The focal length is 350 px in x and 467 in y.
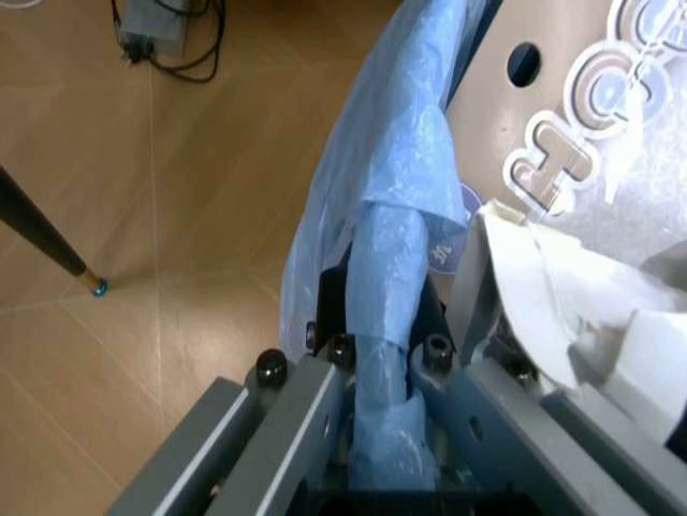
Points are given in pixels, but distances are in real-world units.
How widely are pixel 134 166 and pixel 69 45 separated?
11.17 inches

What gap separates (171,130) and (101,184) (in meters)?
0.18

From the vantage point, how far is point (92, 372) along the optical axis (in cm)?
72.7

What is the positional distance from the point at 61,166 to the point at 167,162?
229 mm

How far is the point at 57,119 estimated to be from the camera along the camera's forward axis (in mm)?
801

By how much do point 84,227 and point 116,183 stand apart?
0.10 meters

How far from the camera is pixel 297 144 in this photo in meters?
0.88

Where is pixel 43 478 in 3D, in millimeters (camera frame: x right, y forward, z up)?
(-582, 680, -320)

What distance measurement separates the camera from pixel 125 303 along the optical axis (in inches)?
29.85

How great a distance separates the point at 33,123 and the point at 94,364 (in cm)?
44.5

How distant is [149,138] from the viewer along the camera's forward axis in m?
0.82

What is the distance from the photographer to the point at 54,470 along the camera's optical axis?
686mm

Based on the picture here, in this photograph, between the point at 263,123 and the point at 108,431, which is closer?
the point at 108,431

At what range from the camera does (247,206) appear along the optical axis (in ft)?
2.73

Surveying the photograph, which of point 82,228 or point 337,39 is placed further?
point 337,39

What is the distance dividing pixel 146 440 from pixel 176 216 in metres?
0.37

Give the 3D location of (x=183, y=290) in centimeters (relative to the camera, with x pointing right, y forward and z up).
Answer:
(-35.2, 78.0, -5.1)

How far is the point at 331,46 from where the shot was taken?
36.81 inches

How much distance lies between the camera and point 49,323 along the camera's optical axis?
730mm

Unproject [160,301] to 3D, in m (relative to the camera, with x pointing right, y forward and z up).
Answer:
(-0.398, 0.770, -0.068)
